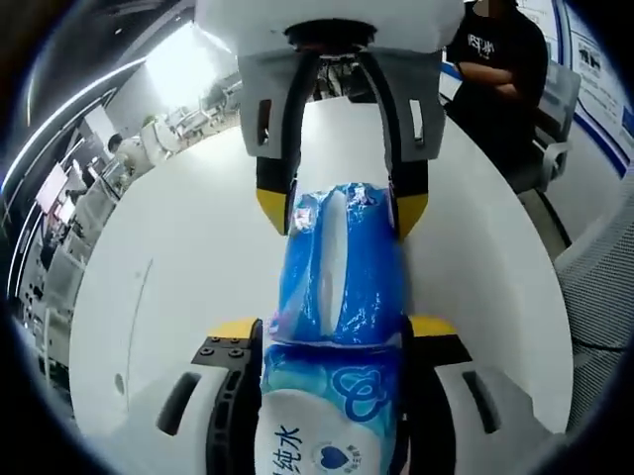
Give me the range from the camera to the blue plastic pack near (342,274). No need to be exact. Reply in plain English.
Measured from the camera, the blue plastic pack near (342,274) is 12 cm away.
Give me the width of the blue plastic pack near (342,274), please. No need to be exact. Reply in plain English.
Measured across, the blue plastic pack near (342,274) comes to 8 cm.
